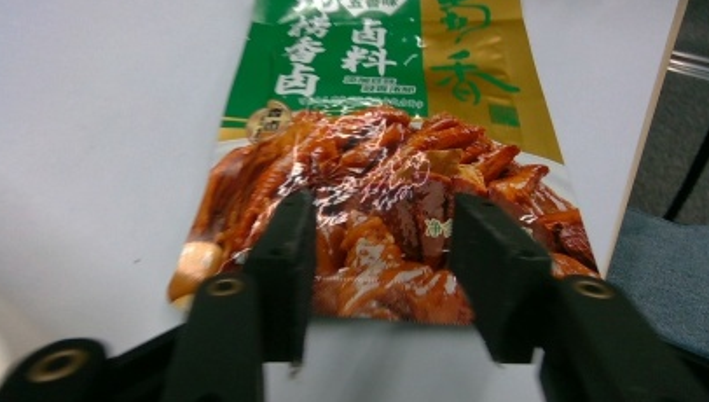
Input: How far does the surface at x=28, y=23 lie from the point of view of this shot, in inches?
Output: 11.0 inches
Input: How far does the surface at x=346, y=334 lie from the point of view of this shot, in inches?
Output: 5.8 inches
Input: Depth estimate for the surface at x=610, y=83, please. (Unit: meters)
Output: 0.198 meters
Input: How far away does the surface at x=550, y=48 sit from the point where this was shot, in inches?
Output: 8.5 inches
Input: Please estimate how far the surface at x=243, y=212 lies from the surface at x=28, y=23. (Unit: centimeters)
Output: 26.5 centimeters
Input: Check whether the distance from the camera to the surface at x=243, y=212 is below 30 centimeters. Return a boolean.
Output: True
